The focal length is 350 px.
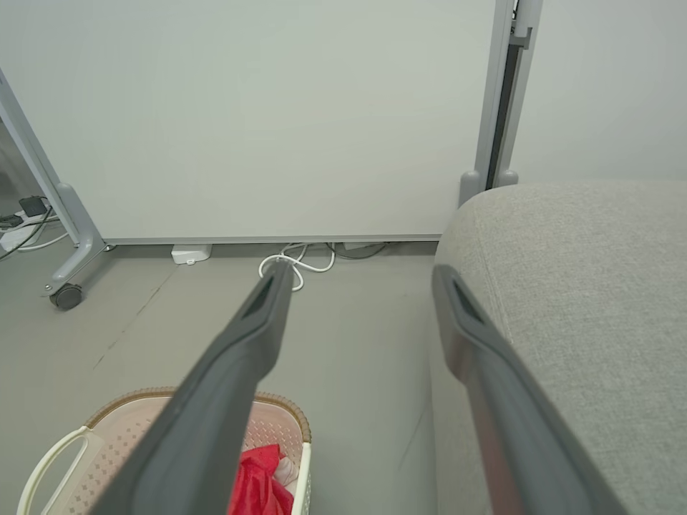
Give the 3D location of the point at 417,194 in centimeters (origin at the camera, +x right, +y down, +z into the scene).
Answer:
(16.3, -13.8, 76.7)

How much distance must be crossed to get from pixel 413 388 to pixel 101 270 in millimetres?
875

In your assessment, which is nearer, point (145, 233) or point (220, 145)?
point (220, 145)

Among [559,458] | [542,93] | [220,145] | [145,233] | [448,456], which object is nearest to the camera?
[559,458]

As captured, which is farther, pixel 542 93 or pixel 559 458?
pixel 542 93

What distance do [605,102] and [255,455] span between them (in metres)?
0.809

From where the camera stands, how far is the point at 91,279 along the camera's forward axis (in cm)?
94.1

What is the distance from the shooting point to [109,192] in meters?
0.857

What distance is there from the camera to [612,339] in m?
0.224

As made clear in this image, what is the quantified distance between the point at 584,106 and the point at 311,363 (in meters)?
0.696

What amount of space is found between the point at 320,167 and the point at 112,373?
0.578 m

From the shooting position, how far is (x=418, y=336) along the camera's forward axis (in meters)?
0.693

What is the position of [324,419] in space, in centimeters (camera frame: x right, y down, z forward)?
(-3.1, 26.6, 57.9)

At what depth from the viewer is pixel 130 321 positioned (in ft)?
2.628

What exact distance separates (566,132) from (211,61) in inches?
26.81

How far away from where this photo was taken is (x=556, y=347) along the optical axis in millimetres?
235

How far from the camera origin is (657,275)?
0.256 meters

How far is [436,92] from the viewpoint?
633 millimetres

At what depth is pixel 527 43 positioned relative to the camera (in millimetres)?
562

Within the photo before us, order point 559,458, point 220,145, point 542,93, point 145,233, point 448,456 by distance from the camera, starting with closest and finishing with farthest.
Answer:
point 559,458, point 448,456, point 542,93, point 220,145, point 145,233

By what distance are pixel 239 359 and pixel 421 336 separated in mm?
655

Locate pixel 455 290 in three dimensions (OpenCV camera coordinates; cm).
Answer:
(2.9, 0.9, 9.1)
